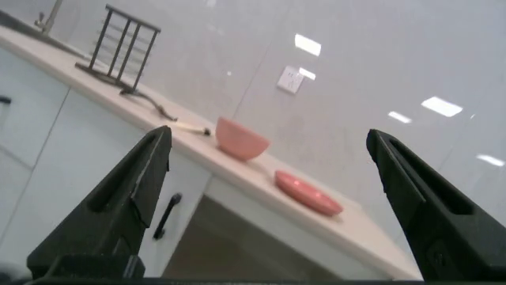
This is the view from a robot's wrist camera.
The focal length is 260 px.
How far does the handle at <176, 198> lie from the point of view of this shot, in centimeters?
52 centimeters.

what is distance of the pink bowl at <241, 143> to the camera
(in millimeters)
604 millimeters.

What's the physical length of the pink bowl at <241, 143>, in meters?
0.12 meters.

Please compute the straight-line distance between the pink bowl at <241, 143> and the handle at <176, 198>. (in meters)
0.19 meters.

